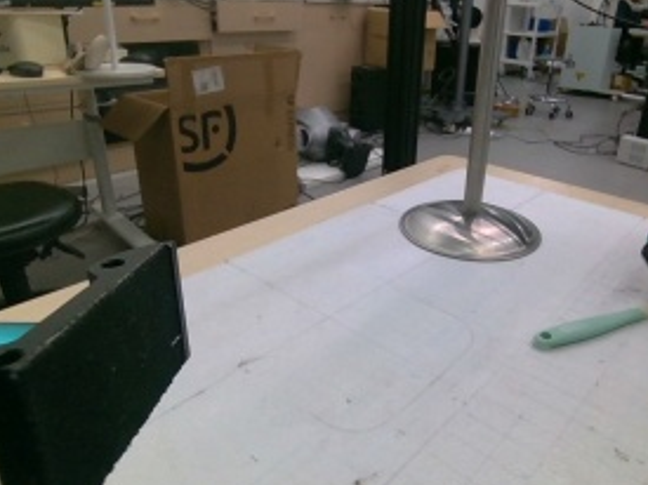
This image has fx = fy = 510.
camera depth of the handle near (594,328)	36.9 cm
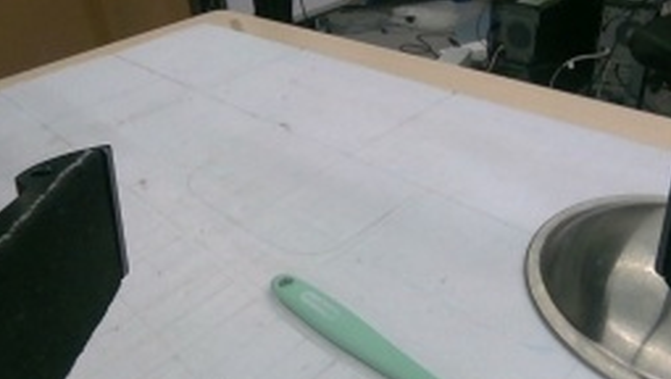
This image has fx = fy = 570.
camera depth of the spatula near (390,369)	25.0 cm
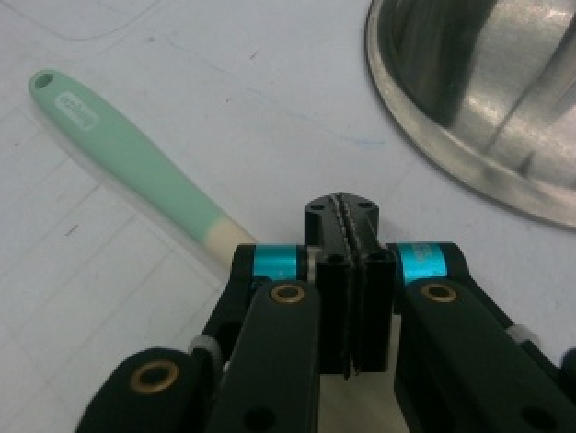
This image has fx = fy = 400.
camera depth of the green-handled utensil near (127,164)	13.2 cm
